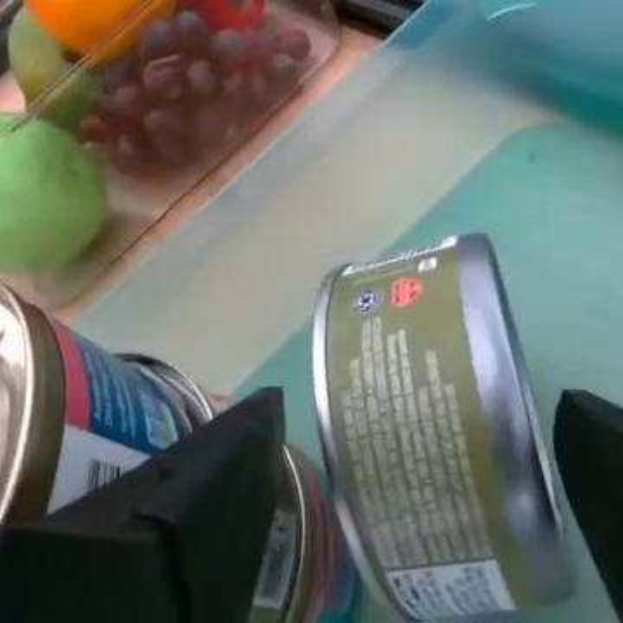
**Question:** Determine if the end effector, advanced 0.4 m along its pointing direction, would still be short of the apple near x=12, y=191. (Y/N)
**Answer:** N

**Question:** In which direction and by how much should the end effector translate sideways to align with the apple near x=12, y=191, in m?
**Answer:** left by 0.169 m

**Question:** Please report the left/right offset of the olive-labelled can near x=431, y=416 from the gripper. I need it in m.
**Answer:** right by 0.001 m

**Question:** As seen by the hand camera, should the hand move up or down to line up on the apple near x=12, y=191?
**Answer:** up

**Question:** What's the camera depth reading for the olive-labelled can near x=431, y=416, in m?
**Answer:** 0.095 m

